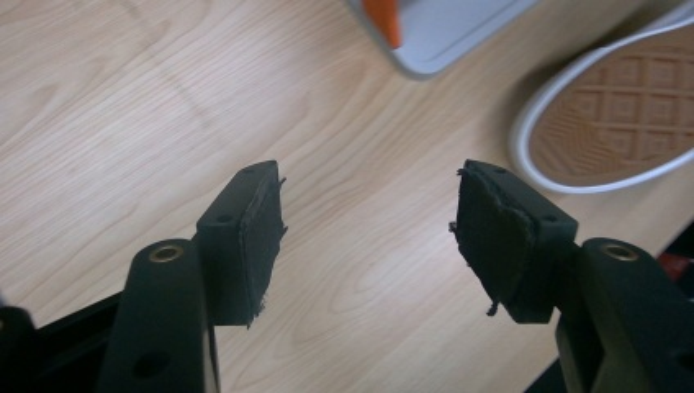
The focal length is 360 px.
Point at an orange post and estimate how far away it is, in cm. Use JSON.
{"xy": [387, 17], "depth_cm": 23.6}
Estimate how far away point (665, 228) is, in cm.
28.4
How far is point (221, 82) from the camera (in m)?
0.242
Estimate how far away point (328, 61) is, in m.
0.256
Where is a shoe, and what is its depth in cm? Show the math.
Location: (603, 131)
Edge pixels: (589, 55), (652, 175)
Apparent span = sqrt((652 - 589)^2 + (175 - 55)^2) = 136 px
Physical span: about 9.0 cm
Depth = focal length * physical span / apparent span = 360 * 9.0 / 136 = 23.8 cm
